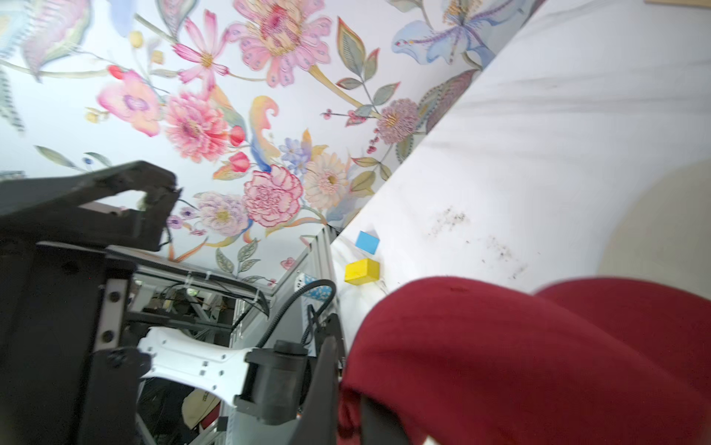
Prompt: Has the spot at pixel [202, 373] got more than 54 cm of space between it and the camera? Yes or no?
Response: no

Prompt: What's the range from the camera to the spot at pixel [361, 253]? Answer in a sentence.
Response: I'd say 47.9 cm.

Prompt: how far the spot at pixel [202, 373] from the spot at pixel [164, 180]
Tell me briefly.
Response: 35.0 cm or so.

Prompt: In this picture, how far from the camera is the spot at pixel [164, 180]? Tell me briefly.
Response: Depth: 10.0 cm.

Prompt: Looking at this photo, what's the depth of the spot at pixel [70, 104]? Tell me briefly.
Response: 38.5 cm.

Prompt: The spot at pixel [388, 187] and the spot at pixel [521, 109]: which of them is farther from the lens? Answer in a sentence.
Response: My answer is the spot at pixel [388, 187].

Prompt: Find the depth of the spot at pixel [364, 85]. Tell me briefly.
Response: Depth: 45.1 cm.

